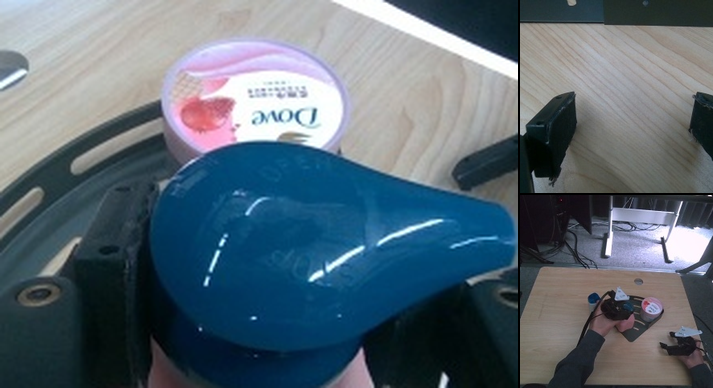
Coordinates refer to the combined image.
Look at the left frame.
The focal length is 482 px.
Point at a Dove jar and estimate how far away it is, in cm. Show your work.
Position in the image: (255, 105)
Edges: (162, 105), (345, 89)
Apparent span = √((345 - 162)² + (105 - 89)²) = 184 px
Actual span ≈ 9.6 cm
Depth = focal length · actual span / apparent span = 482 · 9.6 / 184 = 25.1 cm
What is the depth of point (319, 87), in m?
0.251
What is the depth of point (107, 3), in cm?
41.8
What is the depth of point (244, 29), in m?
0.399
